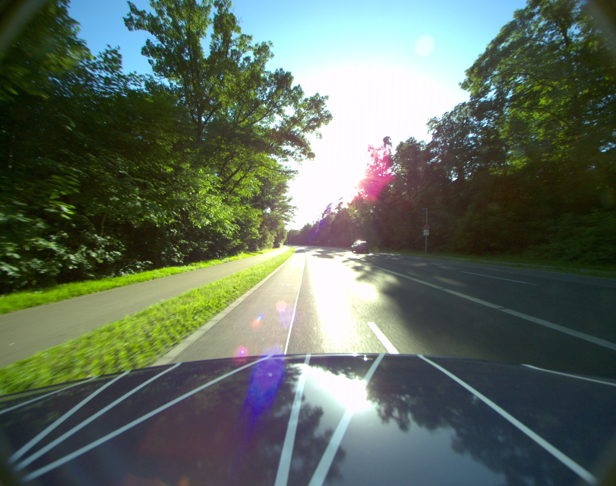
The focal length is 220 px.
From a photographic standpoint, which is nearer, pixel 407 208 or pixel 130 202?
pixel 130 202

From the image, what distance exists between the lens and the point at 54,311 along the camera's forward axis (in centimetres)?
560

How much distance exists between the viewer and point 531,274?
9166 millimetres

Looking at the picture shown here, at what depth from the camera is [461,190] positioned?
22.7 meters

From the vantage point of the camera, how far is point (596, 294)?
5.97 metres

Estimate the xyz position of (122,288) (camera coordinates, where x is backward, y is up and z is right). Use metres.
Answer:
(-8.26, -1.63, -7.14)

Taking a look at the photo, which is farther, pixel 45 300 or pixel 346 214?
pixel 346 214

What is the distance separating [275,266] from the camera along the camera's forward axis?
1604 centimetres

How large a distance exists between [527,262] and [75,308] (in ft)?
74.9

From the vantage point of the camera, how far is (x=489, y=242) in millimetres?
18451

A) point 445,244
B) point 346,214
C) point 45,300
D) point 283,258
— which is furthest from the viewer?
point 346,214

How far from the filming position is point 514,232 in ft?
60.4

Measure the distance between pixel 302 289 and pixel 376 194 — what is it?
147ft

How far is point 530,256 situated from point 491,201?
9.33m

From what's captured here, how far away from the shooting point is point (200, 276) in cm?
1141

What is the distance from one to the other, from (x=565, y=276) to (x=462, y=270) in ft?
11.1

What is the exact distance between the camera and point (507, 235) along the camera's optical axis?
17.5m

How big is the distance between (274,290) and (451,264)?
37.8 ft

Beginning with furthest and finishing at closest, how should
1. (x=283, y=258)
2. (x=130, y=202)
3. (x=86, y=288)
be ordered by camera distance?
(x=283, y=258) → (x=130, y=202) → (x=86, y=288)

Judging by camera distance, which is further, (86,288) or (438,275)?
(438,275)

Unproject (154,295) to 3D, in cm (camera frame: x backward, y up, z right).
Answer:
(-738, -169, -527)

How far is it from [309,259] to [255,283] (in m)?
12.6

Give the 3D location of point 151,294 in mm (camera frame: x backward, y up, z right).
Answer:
(-7471, -1703, -5464)
